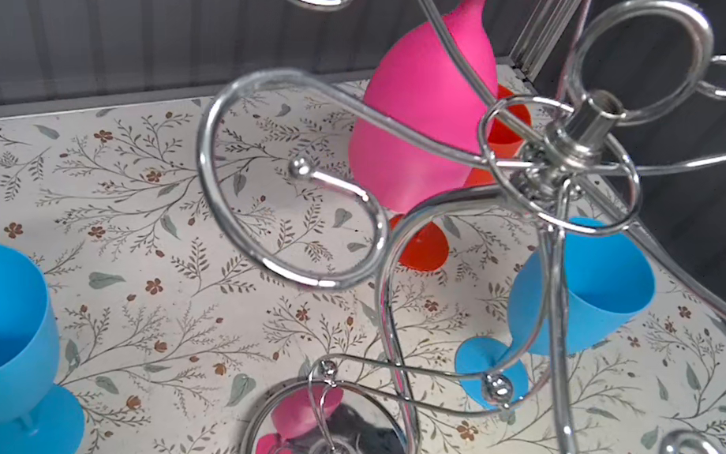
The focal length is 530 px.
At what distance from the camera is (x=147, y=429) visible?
39.4 centimetres

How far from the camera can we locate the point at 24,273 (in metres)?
0.28

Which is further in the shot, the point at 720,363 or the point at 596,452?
the point at 720,363

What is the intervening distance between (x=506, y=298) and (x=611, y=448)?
6.62 inches

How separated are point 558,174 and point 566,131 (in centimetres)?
1.2

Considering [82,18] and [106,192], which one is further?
[82,18]

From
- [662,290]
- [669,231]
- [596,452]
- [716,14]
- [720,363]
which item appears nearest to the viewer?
[596,452]

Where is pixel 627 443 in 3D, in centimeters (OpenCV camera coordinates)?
(25.0, 19.7, 52.3)

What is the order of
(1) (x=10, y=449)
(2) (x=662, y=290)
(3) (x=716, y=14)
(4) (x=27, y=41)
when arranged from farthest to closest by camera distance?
1. (3) (x=716, y=14)
2. (2) (x=662, y=290)
3. (4) (x=27, y=41)
4. (1) (x=10, y=449)

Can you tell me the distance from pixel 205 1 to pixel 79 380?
42.3 centimetres

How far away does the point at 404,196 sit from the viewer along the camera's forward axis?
0.32 meters

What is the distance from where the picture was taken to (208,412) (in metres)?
0.42

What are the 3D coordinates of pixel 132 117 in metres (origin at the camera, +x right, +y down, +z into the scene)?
(-0.266, -0.114, 0.601)

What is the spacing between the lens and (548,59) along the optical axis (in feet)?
3.07

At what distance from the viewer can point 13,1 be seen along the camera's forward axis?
0.53 m

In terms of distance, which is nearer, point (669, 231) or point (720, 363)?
point (720, 363)

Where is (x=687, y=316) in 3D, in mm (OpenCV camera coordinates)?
(364, 102, 655)

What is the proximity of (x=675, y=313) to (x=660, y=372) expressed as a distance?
0.291ft

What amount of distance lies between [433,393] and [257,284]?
19.4 cm

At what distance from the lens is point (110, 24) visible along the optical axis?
58.9 cm

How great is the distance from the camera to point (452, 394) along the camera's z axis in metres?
0.50

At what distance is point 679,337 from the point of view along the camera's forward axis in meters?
0.63

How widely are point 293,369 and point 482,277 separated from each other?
0.24m
